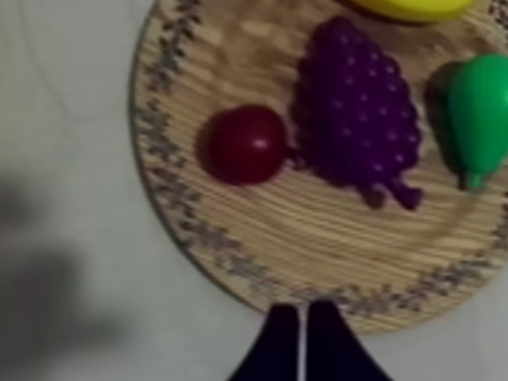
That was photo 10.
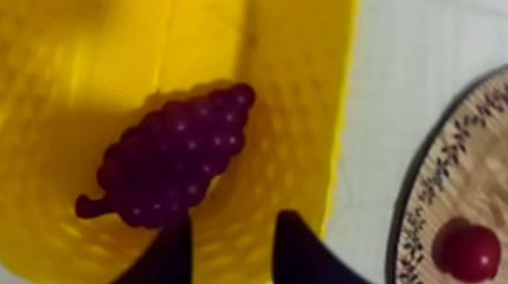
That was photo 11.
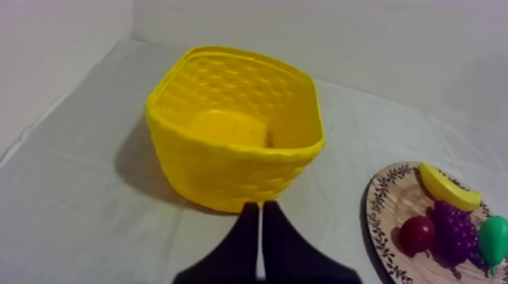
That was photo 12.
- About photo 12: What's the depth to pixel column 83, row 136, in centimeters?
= 38.1
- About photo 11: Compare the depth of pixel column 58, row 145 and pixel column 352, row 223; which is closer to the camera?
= pixel column 58, row 145
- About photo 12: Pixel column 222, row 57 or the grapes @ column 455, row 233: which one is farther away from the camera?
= pixel column 222, row 57
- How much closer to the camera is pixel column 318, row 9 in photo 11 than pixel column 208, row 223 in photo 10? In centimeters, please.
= 12.6
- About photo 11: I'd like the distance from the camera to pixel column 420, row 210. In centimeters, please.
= 34.0
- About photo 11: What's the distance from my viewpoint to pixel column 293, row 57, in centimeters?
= 27.5
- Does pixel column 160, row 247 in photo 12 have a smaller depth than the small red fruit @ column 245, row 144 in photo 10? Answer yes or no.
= yes
